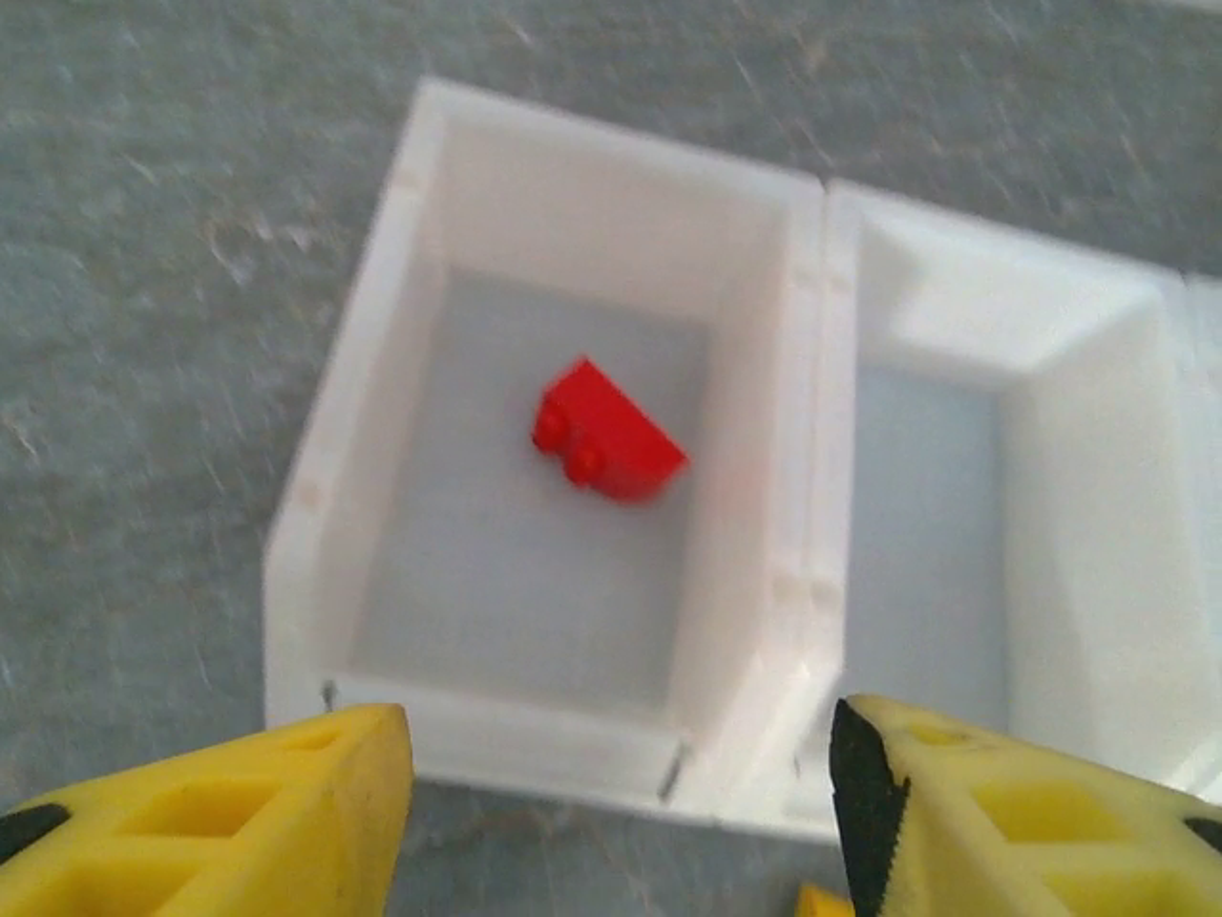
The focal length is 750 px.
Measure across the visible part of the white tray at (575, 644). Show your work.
Actual span ≈ 18.4 cm
Opposite edges: (705, 818), (862, 189)
Span in pixels = √((862 - 705)² + (818 - 189)²) = 648 px
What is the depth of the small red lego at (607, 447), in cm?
24.3
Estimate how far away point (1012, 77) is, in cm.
37.3
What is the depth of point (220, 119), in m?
0.282
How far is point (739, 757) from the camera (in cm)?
18.8
